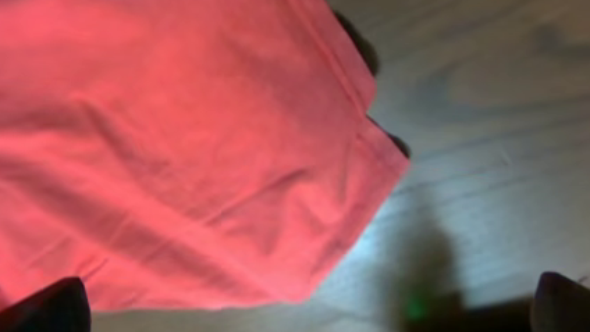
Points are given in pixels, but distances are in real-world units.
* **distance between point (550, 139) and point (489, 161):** 39 mm
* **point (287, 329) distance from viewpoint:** 376 mm
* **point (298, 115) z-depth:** 294 mm
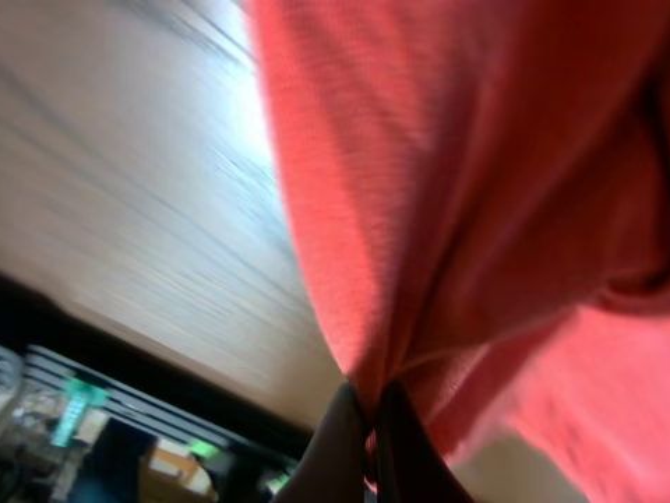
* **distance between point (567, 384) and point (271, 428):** 191 mm
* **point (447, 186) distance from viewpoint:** 129 mm
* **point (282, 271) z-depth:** 197 mm
